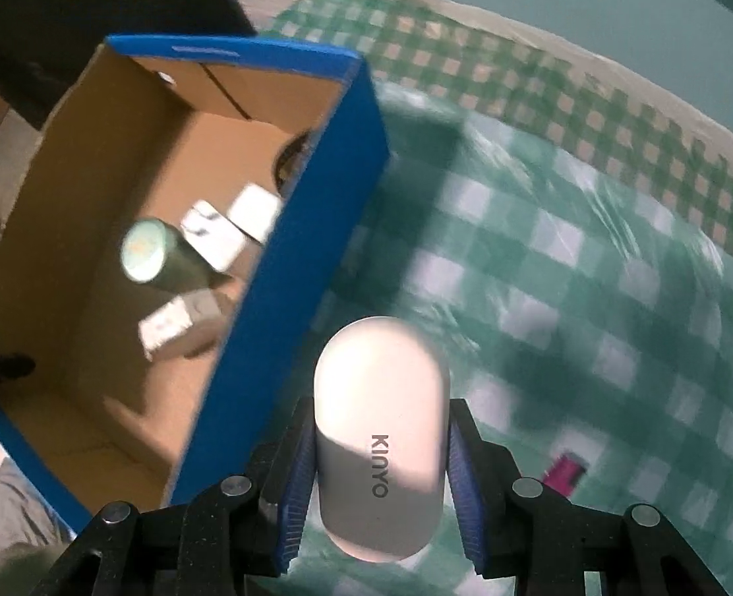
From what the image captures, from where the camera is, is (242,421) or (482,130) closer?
(242,421)

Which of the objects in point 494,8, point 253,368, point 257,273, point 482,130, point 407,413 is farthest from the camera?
point 494,8

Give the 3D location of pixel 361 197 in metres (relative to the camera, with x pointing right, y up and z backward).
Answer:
(-0.003, 0.065, -0.258)

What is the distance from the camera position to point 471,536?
70mm

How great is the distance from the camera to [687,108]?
504 mm

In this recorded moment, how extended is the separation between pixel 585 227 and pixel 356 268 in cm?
16.0

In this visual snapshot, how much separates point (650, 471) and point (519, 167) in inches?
9.24

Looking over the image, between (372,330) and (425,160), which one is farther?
(425,160)

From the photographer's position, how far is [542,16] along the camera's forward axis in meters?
0.539

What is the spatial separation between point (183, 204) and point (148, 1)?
76.8 centimetres

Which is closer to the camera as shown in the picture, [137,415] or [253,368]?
[253,368]

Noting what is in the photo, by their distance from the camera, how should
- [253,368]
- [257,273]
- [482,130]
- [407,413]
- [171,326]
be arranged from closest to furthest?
[407,413] < [257,273] < [253,368] < [171,326] < [482,130]

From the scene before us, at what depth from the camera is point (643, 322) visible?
0.754 ft

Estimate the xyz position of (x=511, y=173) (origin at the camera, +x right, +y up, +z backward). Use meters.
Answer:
(0.100, 0.087, -0.261)

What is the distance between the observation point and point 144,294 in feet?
0.988

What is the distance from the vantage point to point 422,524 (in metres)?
0.099

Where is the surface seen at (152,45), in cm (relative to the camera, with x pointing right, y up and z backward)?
(-15.2, 17.8, -21.7)

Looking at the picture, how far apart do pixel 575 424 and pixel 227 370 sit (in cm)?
21.2

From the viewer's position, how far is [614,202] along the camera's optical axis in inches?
9.57

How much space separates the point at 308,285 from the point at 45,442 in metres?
0.238

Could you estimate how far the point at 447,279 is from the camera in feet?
0.850

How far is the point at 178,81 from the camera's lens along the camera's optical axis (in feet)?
0.895

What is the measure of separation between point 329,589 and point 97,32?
3.300 feet
